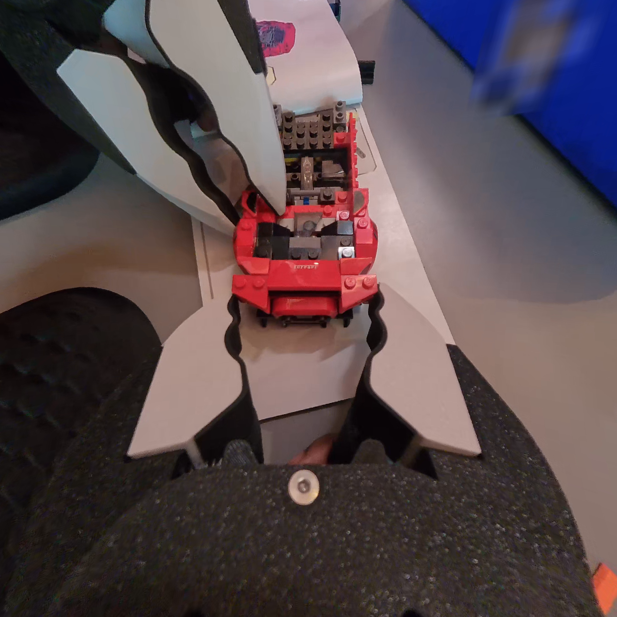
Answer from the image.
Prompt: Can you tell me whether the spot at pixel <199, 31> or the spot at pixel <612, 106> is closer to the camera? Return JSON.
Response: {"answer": "spot at pixel <199, 31>"}

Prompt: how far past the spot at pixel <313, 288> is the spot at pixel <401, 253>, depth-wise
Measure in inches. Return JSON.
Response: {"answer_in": 1.5}

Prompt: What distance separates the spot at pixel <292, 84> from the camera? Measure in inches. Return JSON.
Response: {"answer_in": 6.9}

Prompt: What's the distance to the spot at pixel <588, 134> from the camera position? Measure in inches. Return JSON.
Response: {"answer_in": 5.6}

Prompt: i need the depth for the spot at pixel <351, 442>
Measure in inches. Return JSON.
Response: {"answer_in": 4.9}

